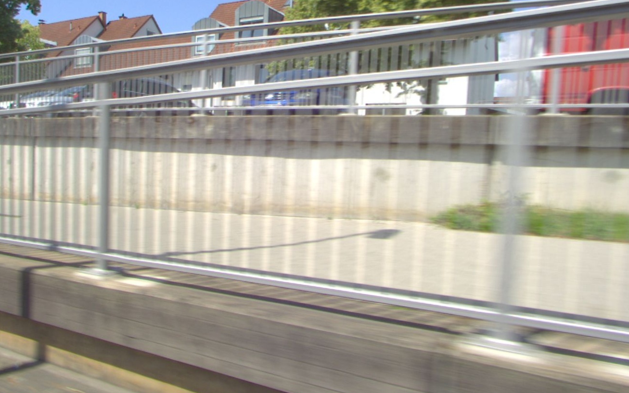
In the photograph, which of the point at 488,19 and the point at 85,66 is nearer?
the point at 488,19

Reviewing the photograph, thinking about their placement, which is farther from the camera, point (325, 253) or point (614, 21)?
point (325, 253)

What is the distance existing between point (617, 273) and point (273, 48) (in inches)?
126

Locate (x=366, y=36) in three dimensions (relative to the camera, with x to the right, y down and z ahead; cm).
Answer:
(23, -70, 215)

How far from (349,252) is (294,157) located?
2646 mm

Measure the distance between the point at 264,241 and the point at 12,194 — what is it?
2350 mm

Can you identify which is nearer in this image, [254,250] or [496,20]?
[496,20]

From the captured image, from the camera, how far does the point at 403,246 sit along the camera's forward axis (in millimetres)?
4722

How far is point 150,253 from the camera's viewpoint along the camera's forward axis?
3926mm

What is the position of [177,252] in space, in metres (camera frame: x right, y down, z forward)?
(-1.19, 0.47, 4.00)

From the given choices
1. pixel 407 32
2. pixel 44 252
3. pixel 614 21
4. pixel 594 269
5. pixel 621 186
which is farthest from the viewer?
pixel 621 186

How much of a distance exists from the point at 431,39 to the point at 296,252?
8.51ft

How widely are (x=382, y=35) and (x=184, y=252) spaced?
105 inches

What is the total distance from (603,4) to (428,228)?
4.42m

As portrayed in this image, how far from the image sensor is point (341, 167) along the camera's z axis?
21.3ft

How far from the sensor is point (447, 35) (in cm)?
204

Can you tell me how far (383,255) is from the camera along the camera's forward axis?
4.31 meters

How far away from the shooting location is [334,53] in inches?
87.9

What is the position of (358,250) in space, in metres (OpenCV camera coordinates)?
(0.40, 0.48, 4.52)

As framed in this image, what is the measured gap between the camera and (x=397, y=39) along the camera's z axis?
2.10m

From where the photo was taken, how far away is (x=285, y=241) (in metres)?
4.85

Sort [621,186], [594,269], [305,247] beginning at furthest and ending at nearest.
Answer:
[621,186] → [305,247] → [594,269]

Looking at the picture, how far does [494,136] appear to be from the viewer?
230 inches
